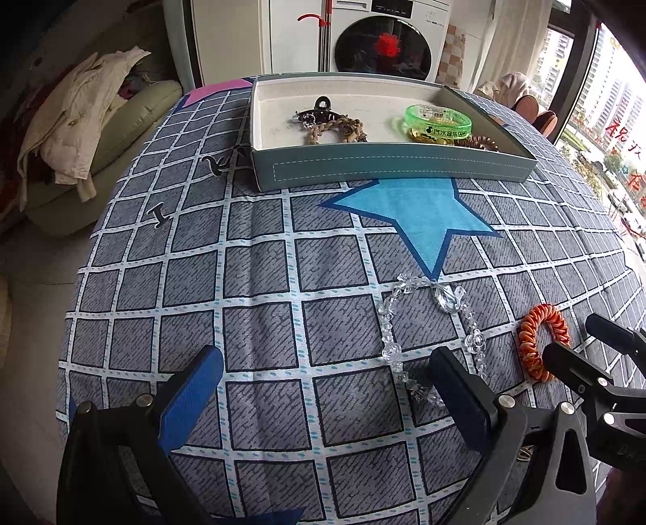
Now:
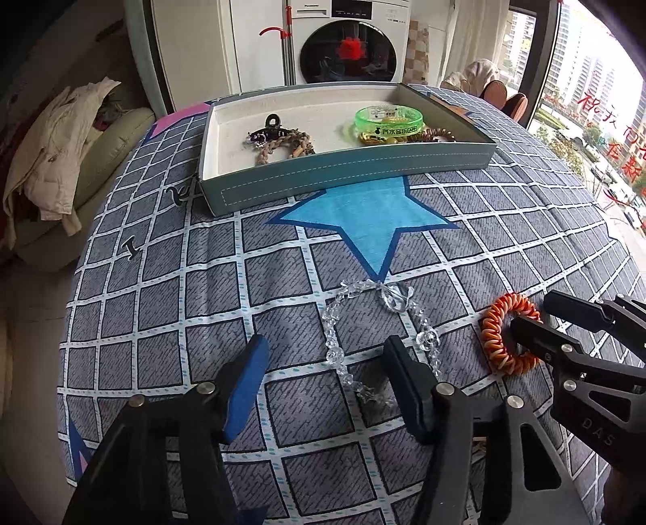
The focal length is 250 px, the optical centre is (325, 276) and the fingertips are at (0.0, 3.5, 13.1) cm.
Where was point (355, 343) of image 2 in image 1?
[410, 340]
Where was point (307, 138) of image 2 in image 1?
[360, 125]
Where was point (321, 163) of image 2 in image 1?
[375, 152]
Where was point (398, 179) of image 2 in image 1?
[446, 181]
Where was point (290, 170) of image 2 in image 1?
[345, 154]
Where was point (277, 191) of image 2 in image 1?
[331, 174]
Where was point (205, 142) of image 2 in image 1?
[252, 114]
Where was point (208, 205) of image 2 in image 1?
[255, 178]
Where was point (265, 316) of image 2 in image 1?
[316, 304]
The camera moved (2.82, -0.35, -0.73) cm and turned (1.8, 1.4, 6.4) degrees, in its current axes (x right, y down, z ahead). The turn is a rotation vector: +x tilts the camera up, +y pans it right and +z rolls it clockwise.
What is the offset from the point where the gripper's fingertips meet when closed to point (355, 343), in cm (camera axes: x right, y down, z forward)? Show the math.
In image 1: (410, 340)
Lens distortion: too large to triangulate
Estimated depth ≈ 12.7 cm
Right of the camera = (x − centre x) × depth ÷ focal length = (355 − 325) × 12.7 ÷ 250 = 1.5 cm
Down from the camera = (y − centre y) × depth ÷ focal length = (343 − 276) × 12.7 ÷ 250 = 3.4 cm
From the fingertips = (right, down, depth) − fingertips = (1.5, 3.4, 12.7) − (0.0, 3.5, 13.1) = (1.5, -0.1, -0.4) cm
Is that point where the fingertips would close? yes
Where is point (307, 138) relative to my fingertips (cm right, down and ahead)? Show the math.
In image 1: (360, 125)
Lens distortion: too large to triangulate
Estimated depth ≈ 20.4 cm
Right of the camera ≈ -1.7 cm
Down from the camera ≈ -12.7 cm
From the fingertips = (right, down, depth) − fingertips = (-1.7, -12.7, 20.4) − (0.0, 3.5, 13.1) = (-1.7, -16.2, 7.3) cm
Is that point where the fingertips would close? no
